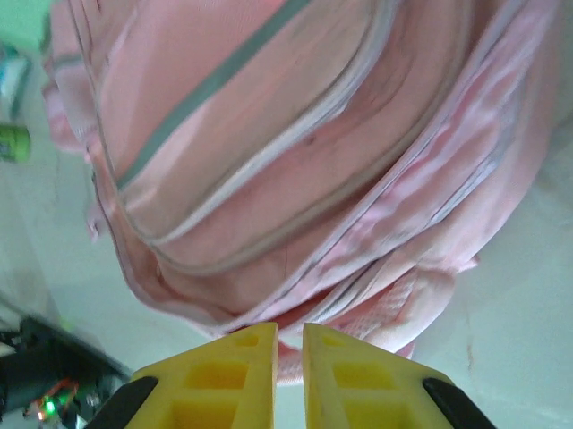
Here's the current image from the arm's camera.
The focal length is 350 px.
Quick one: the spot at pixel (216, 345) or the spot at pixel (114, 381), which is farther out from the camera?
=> The spot at pixel (114, 381).
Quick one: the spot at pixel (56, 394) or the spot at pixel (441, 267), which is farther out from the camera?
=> The spot at pixel (56, 394).
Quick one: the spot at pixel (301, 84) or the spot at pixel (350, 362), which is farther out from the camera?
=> The spot at pixel (301, 84).
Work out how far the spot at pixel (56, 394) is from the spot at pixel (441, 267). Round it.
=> 45 cm.
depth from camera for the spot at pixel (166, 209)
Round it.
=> 21 cm.
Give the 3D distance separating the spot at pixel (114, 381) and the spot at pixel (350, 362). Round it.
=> 38 cm.
